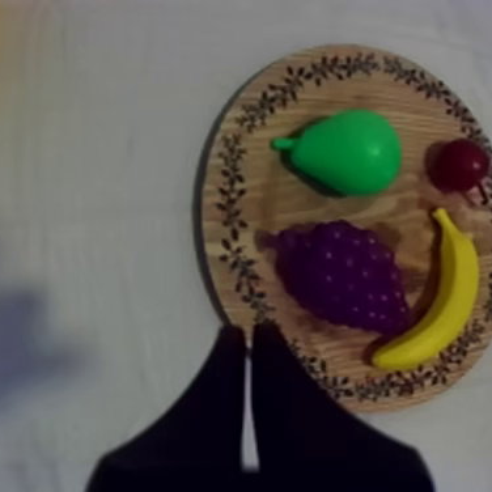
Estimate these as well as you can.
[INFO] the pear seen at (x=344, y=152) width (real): 80 millimetres
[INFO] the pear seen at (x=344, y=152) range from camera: 376 millimetres
